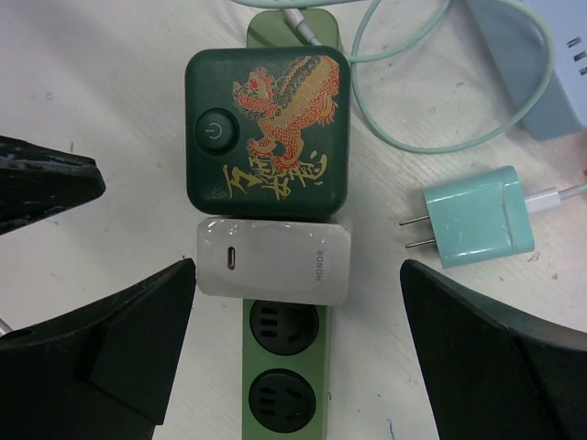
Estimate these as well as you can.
### is the long green power strip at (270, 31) sitting to the left of the fingers?
A) No B) Yes
B

### Does a 70 mm forward stroke of the gripper leave the fingertips short of the long green power strip?
A) No B) Yes
B

### To bring the white plug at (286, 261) over to the long green power strip, does the robot need to move it down or up in the image?
A) down B) up
B

